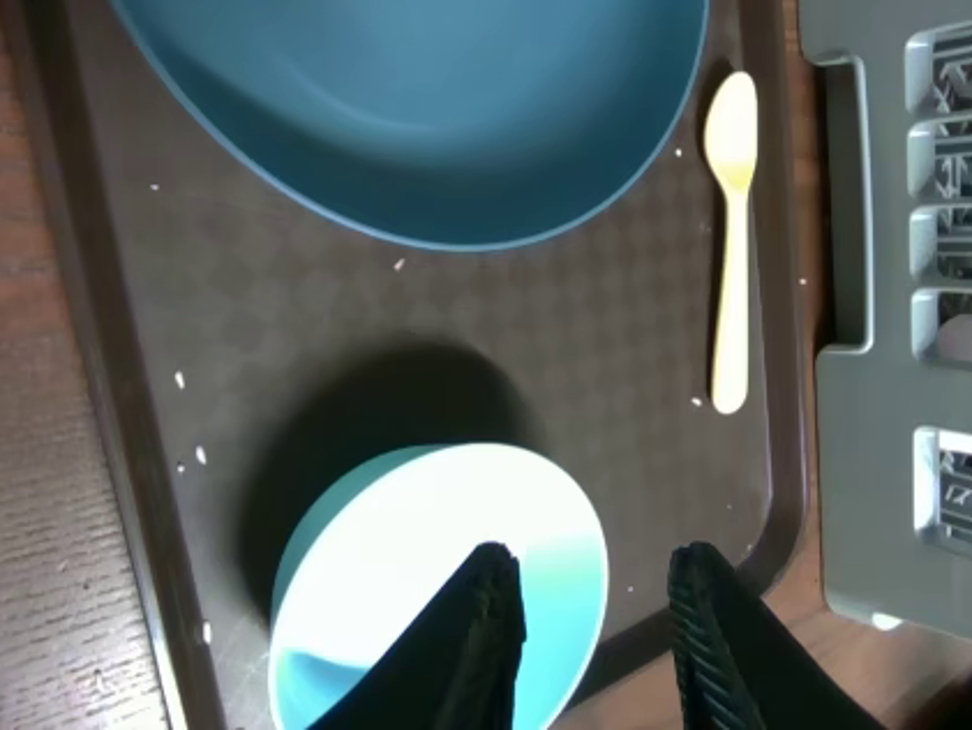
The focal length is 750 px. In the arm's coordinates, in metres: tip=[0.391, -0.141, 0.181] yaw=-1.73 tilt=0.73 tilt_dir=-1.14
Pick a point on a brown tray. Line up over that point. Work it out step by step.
Brown tray: pixel (296, 345)
Going straight down, the gripper lands at: (246, 383)
Offset right in the image ≈ 0.015 m
Offset up in the image ≈ 0.012 m
Image right, in the arm's axes = (cos(yaw), sin(yaw)) = (cos(-1.73), sin(-1.73)) = (-0.159, -0.987)
Image up, in the arm's axes = (-sin(yaw), cos(yaw)) = (0.987, -0.159)
Move = offset right × image right + offset up × image up = 0.015 × (-0.159, -0.987) + 0.012 × (0.987, -0.159) = (0.009, -0.017) m
New position = tip + move = (0.391, -0.141) + (0.009, -0.017) = (0.400, -0.158) m
Length of the move = √(0.009² + (-0.017)²) = 0.019 m
Lined up already (within 0.02 m)? 0.019 < 0.02, so yes
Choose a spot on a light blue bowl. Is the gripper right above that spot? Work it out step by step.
Light blue bowl: pixel (435, 500)
Going straight down, the gripper lands at: (246, 383)
Offset right in the image ≈ 0.060 m
Offset up in the image ≈ -0.046 m
Image right, in the arm's axes = (cos(yaw), sin(yaw)) = (cos(-1.73), sin(-1.73)) = (-0.159, -0.987)
Image up, in the arm's axes = (-sin(yaw), cos(yaw)) = (0.987, -0.159)
Move = offset right × image right + offset up × image up = 0.060 × (-0.159, -0.987) + (-0.046) × (0.987, -0.159) = (-0.055, -0.052) m
New position = tip + move = (0.391, -0.141) + (-0.055, -0.052) = (0.336, -0.193) m
Length of the move = √((-0.055)² + (-0.052)²) = 0.076 m
Lined up (within 0.02 m)? 0.076 ≥ 0.02, so no
